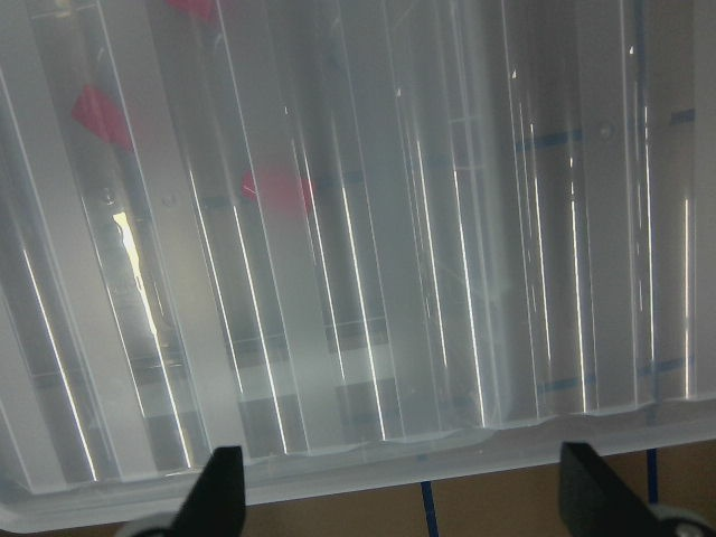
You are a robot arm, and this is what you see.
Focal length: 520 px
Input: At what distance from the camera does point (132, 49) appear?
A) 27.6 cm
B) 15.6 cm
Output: A) 27.6 cm
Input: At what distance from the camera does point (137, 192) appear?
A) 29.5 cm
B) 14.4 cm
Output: A) 29.5 cm
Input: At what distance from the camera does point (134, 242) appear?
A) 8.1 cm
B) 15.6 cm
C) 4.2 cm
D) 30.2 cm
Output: D) 30.2 cm
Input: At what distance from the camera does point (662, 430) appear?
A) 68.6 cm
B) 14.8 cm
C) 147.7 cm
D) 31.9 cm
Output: D) 31.9 cm
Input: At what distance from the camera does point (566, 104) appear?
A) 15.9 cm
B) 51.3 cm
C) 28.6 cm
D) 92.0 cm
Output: C) 28.6 cm
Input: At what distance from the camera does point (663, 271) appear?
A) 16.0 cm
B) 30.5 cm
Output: B) 30.5 cm
